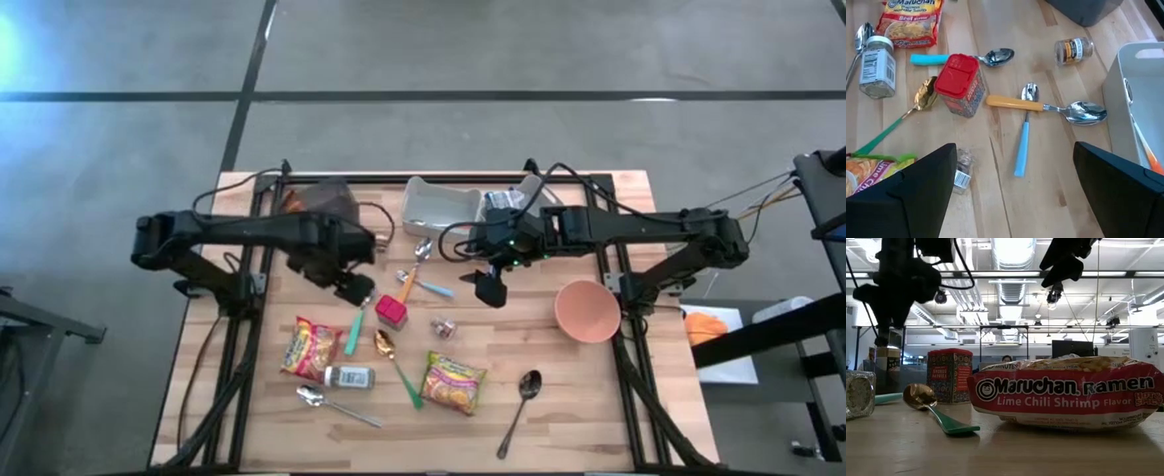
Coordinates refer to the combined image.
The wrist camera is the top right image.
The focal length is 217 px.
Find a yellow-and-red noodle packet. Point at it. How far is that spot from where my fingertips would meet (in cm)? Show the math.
Where the fingertips would meet: at (1021, 154), depth: about 10.9 cm
Yellow-and-red noodle packet: at (911, 22), depth: about 40.7 cm
Ahead = object depth - fingertip depth = 40.7 - 10.9 = 29.8 cm
Right of the fingertips: about -17.9 cm
Down from the fingertips: about -19.9 cm
Straight-line distance = sqrt(ahead^2 + right^2 + down^2) = sqrt(29.8^2 + (-17.9)^2 + (-19.9)^2) = 40.1 cm
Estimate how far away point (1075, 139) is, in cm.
33.7
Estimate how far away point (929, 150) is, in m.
0.346
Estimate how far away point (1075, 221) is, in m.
0.294
